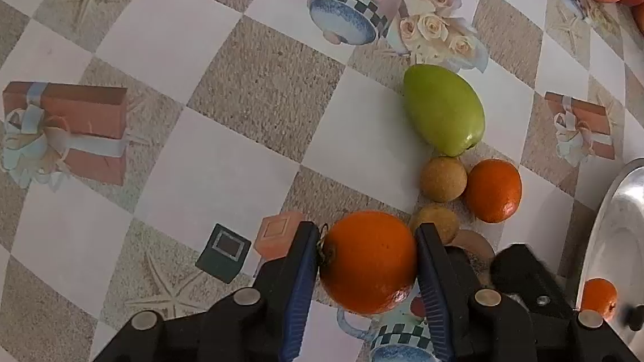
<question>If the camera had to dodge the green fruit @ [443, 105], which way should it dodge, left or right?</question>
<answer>left</answer>
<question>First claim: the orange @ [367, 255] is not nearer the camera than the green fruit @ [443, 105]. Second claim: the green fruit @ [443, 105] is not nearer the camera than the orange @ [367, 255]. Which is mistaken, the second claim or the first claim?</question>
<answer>the first claim</answer>
